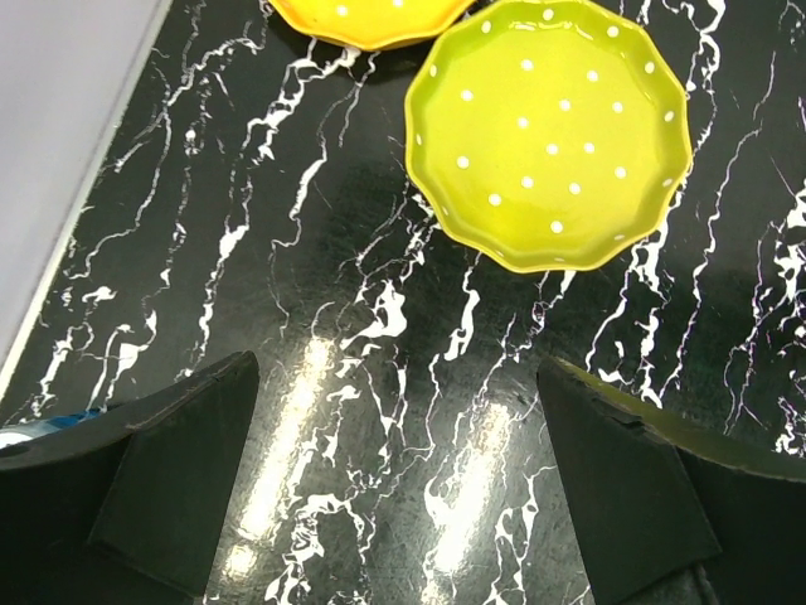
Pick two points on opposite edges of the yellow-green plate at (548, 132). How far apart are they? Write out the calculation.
True span ≈ 19.2 cm
Opposite edges: (406, 139), (688, 132)
Apparent span = √((688 − 406)² + (139 − 132)²) = 282 px
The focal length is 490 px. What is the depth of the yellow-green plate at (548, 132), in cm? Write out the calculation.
Depth = focal length × true span ÷ apparent span = 490 × 19.2 ÷ 282 = 33.4 cm
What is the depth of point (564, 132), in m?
0.346
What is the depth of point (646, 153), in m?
0.344
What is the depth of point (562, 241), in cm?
34.0
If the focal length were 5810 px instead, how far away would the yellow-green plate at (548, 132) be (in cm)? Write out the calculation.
Depth = focal length × true span ÷ apparent span = 5810 × 19.2 ÷ 282 = 395.6 cm
